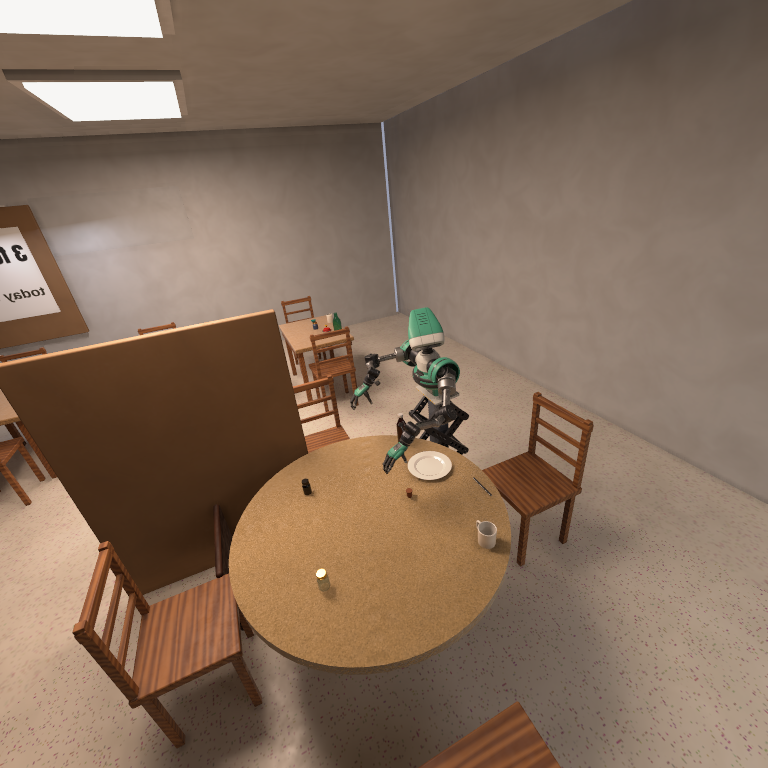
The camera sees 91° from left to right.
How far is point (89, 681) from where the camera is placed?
2.040 meters

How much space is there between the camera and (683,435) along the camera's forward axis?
3.048 metres

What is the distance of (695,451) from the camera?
9.824 feet

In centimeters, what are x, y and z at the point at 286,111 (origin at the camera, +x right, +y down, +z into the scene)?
(-119.0, -332.7, 455.1)

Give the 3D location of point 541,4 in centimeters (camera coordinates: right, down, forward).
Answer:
(101.3, -244.1, 239.8)

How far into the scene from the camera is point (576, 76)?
307.0 cm

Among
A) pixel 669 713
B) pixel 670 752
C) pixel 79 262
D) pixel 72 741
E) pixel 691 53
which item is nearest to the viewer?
pixel 670 752

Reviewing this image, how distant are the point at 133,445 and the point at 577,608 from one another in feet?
8.773

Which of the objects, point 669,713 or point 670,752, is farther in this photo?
point 669,713

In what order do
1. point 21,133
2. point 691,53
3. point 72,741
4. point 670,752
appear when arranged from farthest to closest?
point 21,133 > point 691,53 > point 72,741 > point 670,752

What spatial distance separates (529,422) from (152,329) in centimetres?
463.1

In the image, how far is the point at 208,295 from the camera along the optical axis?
594.6 cm

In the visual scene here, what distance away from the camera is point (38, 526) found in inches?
123.34

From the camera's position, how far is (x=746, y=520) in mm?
2541

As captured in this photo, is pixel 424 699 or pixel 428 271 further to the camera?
pixel 428 271

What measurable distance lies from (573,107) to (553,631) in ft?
12.879

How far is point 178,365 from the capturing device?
200.4 cm

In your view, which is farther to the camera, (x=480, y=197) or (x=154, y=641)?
(x=480, y=197)

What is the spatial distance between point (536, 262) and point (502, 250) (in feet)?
1.820

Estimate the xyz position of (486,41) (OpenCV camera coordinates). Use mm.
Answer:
(809, -2702, 2941)

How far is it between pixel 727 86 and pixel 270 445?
3.578m

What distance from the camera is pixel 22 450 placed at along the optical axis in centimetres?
350.9

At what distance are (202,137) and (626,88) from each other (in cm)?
507.3
